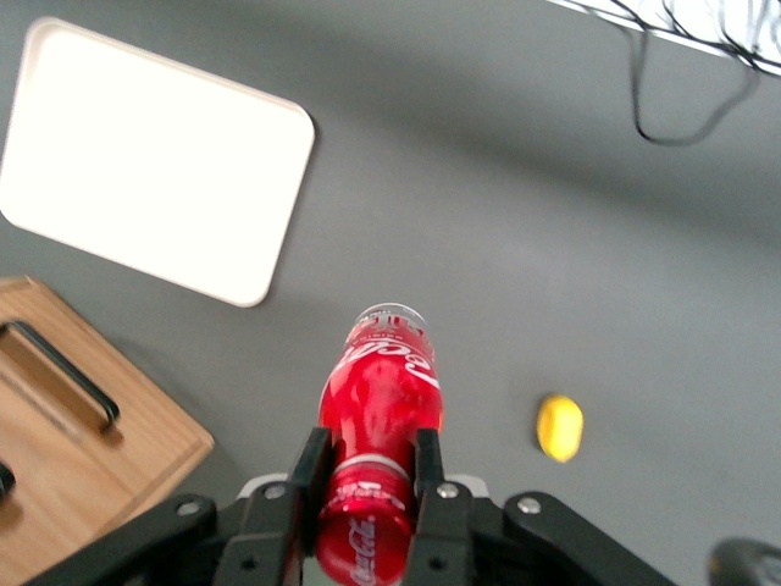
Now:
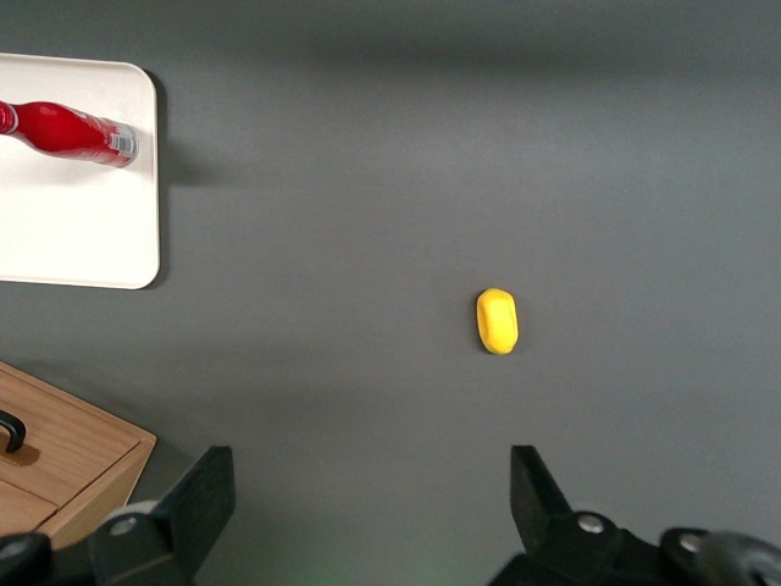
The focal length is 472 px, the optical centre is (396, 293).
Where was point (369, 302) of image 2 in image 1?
[446, 376]
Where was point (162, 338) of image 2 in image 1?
[248, 354]
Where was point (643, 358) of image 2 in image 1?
[682, 500]
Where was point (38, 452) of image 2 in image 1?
[122, 437]
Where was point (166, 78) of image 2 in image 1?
[325, 129]
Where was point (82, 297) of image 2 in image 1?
[187, 296]
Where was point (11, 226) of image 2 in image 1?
[146, 216]
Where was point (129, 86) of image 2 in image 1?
[292, 123]
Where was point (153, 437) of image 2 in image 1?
[210, 439]
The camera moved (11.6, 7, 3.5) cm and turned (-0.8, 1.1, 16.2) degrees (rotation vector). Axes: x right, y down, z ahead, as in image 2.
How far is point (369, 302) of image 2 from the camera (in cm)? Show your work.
Match in image 1: (446, 376)
Lens distortion: small
Without the rotation = (446, 376) rotated by (0.8, -1.1, -16.2) degrees = (457, 353)
Shift in x = 457 − 369 = 88 px
Pixels from centre = 457 − 396 = 61 px
Depth = (focal length × move right − pixels from centre × move ahead) / shift = (472 × 11.6 − 61 × 3.5) / 88 = (5475.2 − 213.5) / 88 = 5261.7 / 88 = 59.8 cm
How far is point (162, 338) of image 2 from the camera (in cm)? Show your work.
Match in image 1: (248, 354)
Lens distortion: small
Without the rotation = (248, 354) rotated by (0.8, -1.1, -16.2) degrees = (261, 388)
Shift in x = 261 − 162 = 99 px
Pixels from centre = 261 − 396 = -135 px
Depth = (focal length × move right − pixels from centre × move ahead) / shift = (472 × 11.6 − (-135) × 3.5) / 99 = (5475.2 − (-472.5)) / 99 = 5947.7 / 99 = 60.1 cm
